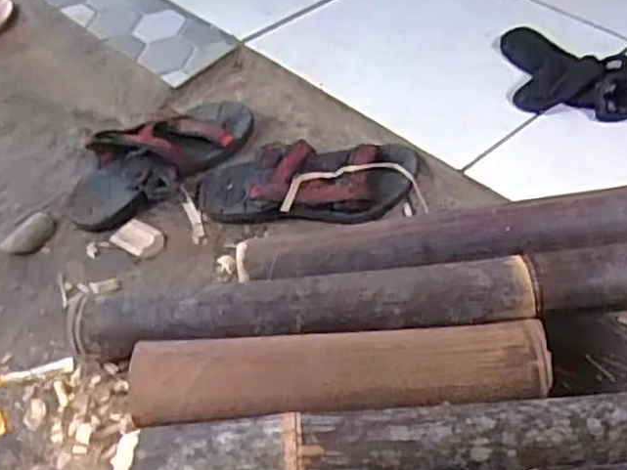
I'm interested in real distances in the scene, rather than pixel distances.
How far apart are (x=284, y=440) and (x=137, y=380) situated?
14.2cm

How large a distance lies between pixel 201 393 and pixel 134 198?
12.82 inches

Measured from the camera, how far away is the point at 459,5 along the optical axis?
110.2cm

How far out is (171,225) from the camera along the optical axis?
849 mm

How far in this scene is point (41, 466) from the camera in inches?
25.44

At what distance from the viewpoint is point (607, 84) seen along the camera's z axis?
2.892 feet

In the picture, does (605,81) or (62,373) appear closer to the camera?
(62,373)

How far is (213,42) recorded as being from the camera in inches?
41.12

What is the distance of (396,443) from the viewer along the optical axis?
568 mm

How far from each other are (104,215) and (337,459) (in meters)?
0.45

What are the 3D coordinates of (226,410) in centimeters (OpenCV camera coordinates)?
(-7.6, 15.6, 61.6)

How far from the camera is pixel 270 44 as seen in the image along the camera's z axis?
1.02 metres

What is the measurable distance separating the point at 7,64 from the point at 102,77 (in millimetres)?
146

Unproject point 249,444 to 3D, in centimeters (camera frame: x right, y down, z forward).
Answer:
(-5.1, 17.3, 57.2)

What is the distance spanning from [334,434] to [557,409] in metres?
0.19

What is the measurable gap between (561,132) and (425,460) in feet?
1.63

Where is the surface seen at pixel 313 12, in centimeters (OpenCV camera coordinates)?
(0.2, -32.9, 107.4)

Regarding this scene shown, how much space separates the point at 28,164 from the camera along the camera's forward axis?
94.3 centimetres

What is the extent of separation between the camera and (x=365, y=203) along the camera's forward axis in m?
0.81
